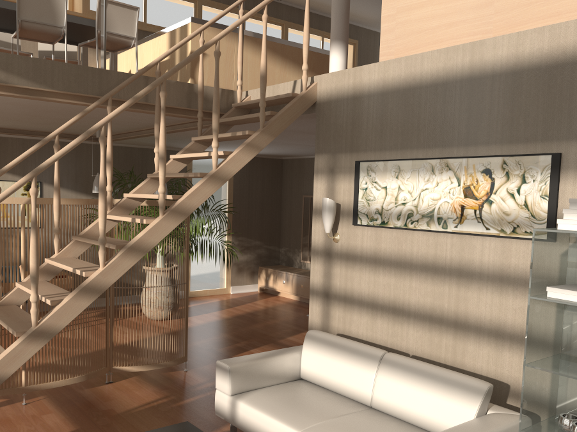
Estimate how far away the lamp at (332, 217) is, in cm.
444.4
